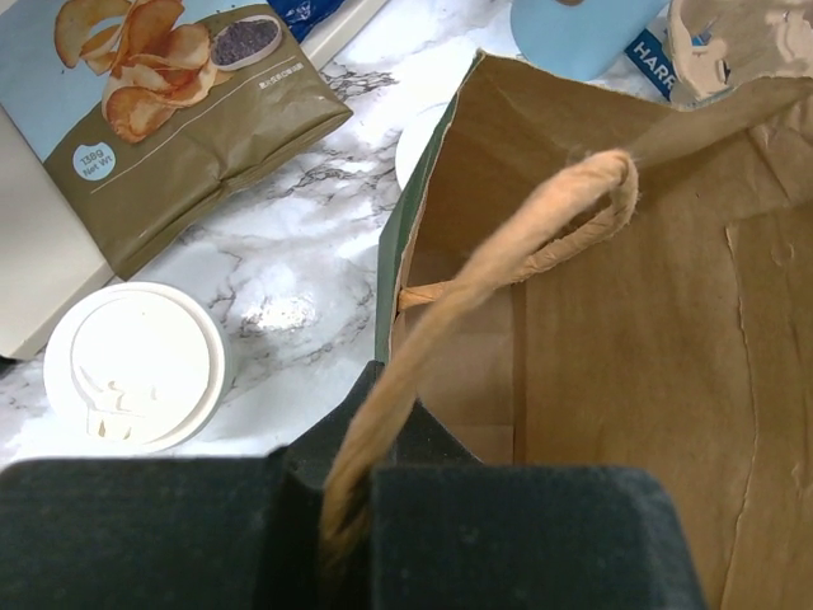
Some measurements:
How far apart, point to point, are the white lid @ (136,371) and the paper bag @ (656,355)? roughly 245 mm
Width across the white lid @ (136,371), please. It measures about 88 mm.
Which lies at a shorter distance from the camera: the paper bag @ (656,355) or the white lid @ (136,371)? The paper bag is closer to the camera.
